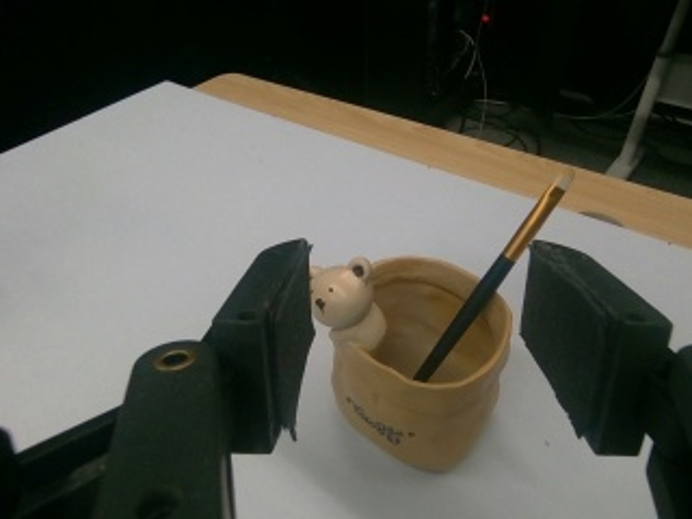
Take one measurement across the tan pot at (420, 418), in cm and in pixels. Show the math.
True span ≈ 8.9 cm
Edges: (382, 446), (464, 272)
Span in the image = √((464 - 382)² + (446 - 272)²) = 192 px
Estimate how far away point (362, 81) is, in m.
1.66
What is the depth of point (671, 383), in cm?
6.9
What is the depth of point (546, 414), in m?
0.25
